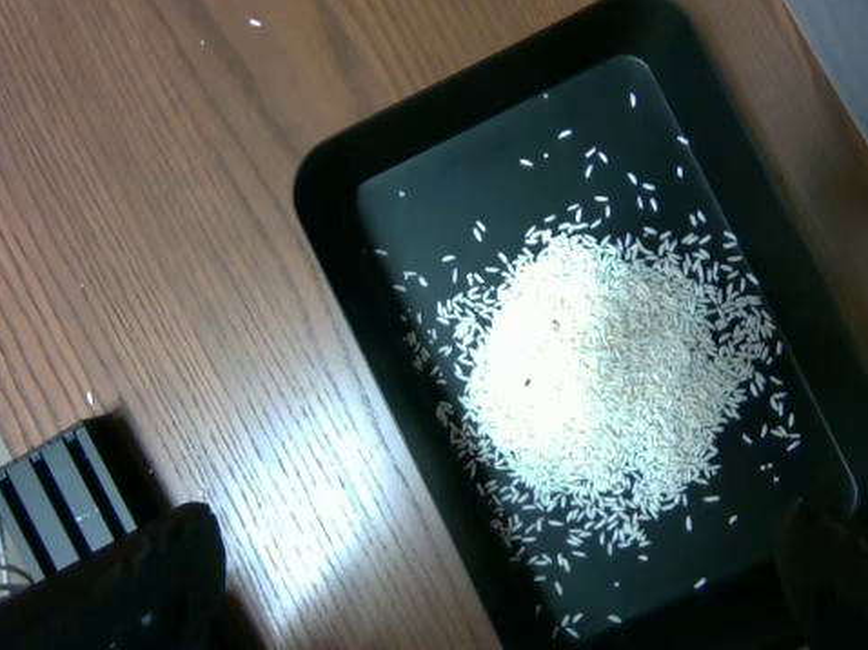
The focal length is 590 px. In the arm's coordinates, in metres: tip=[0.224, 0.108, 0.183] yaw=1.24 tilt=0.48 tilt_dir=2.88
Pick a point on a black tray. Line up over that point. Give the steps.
Black tray: at (414, 175)
Spot straight below the gripper: (505, 402)
Gap right in the picture ≈ -0.046 m
Gap up in the picture ≈ 0.110 m
Picture right, in the arm's axes = (cos(yaw), sin(yaw)) = (cos(1.24), sin(1.24)) = (0.325, 0.946)
Picture up, in the arm's axes = (-sin(yaw), cos(yaw)) = (-0.946, 0.325)
Move = gap right · picture right + gap up · picture up = -0.046 · (0.325, 0.946) + 0.110 · (-0.946, 0.325) = (-0.119, -0.008) m
Target = tip + move = (0.224, 0.108) + (-0.119, -0.008) = (0.105, 0.100) m
Distance to move = √((-0.119)² + (-0.008)²) = 0.119 m
Lined up before moving (within 0.02 m)? 0.119 ≥ 0.02, so no
